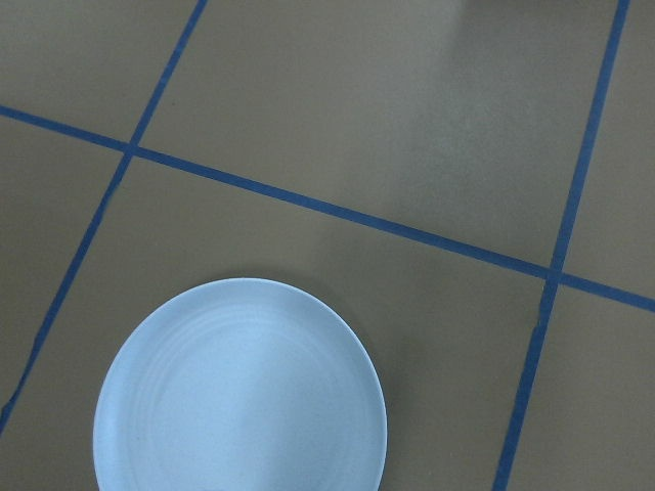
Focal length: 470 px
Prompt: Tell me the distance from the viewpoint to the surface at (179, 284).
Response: About 42.1 centimeters.

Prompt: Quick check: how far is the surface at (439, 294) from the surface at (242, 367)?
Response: About 17.6 centimeters.

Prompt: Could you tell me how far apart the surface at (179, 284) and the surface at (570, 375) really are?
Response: About 33.4 centimeters.

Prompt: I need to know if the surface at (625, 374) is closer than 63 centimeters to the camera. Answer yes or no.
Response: Yes.

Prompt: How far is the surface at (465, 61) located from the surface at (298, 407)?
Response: About 34.6 centimeters.

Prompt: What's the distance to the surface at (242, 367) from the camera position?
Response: About 39.4 centimeters.

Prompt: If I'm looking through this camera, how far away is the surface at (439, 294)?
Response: About 39.8 centimeters.

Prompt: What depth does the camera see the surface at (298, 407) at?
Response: About 38.4 centimeters.

